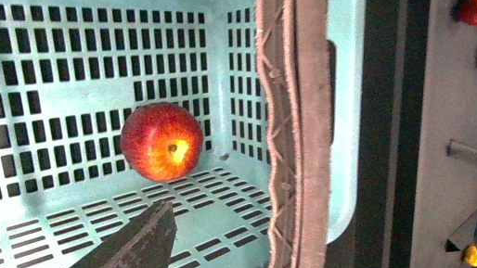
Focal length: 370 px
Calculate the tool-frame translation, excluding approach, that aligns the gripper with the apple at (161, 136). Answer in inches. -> left by 5.4, then down by 4.7
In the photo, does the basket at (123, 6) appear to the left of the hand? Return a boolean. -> True
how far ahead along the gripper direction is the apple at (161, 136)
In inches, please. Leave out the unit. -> 9.6
